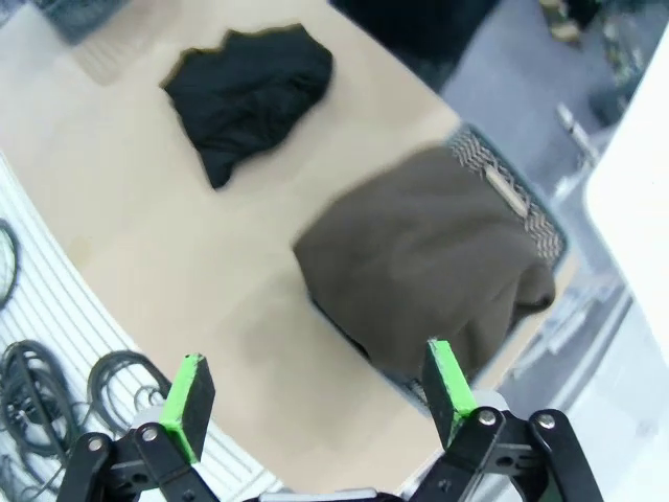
Tell which is farther away: the spot at pixel (x=68, y=35) or the spot at pixel (x=358, y=334).
Answer: spot at pixel (x=68, y=35)
Report the depth value at the spot at pixel (x=58, y=479). Report lengths in millimeters. Leave out the unit.
Answer: 539
Tell me the distance between the camera and the spot at pixel (x=540, y=421). Report lengths in millimeters. Leave out the unit.
Answer: 87
Is the spot at pixel (x=497, y=85) more distant from the camera than 2000 millimetres?
Answer: No.
Need to know if the spot at pixel (x=475, y=113) is further from the camera than the spot at pixel (x=41, y=135).
Answer: Yes.
Estimate how far the spot at pixel (x=41, y=135) lies from the spot at pixel (x=358, y=334) in the physical scene. Report lengths in millimeters. Leave out the unit.
Answer: 597
Taking depth into account, what's the distance between the spot at pixel (x=58, y=479) and the spot at pixel (x=540, y=421)? Report lengths in millimeters. Leave out the unit.
Answer: 877
